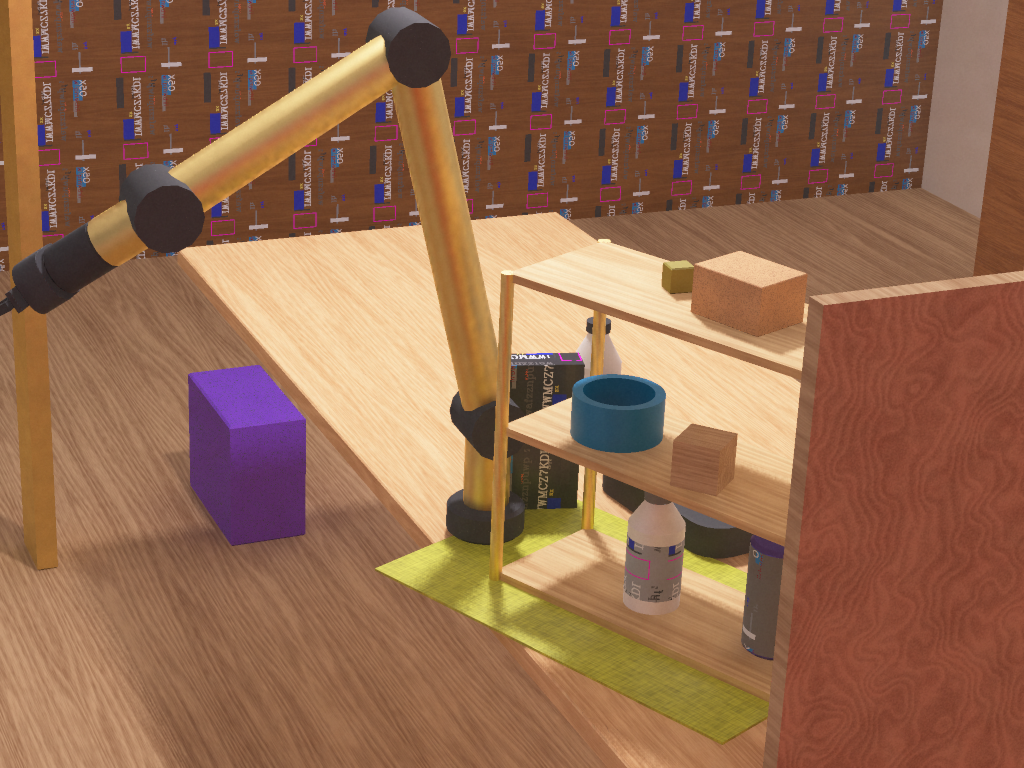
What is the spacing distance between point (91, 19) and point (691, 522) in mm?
3053

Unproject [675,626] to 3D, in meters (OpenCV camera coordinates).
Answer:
(0.169, 0.251, 2.184)

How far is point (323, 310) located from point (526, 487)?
70.6cm

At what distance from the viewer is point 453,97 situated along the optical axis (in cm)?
540.8

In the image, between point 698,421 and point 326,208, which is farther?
point 326,208

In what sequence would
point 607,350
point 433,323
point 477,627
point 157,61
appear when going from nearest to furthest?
point 607,350 → point 433,323 → point 477,627 → point 157,61

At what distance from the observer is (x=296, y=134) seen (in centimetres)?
206.5

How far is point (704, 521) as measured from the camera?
2.432m

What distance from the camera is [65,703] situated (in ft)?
10.791

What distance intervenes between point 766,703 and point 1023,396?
0.548 metres

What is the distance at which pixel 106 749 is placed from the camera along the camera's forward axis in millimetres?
3172

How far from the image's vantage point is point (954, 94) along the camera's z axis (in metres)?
5.876

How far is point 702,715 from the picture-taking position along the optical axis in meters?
2.040

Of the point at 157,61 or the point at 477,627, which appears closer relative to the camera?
the point at 477,627

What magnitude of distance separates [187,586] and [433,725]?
61.5 centimetres

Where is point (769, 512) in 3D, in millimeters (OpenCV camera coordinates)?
(250, 125, 2050)

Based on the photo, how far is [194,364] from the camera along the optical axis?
181.47 inches

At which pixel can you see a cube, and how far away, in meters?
(703, 459), 2.072 meters
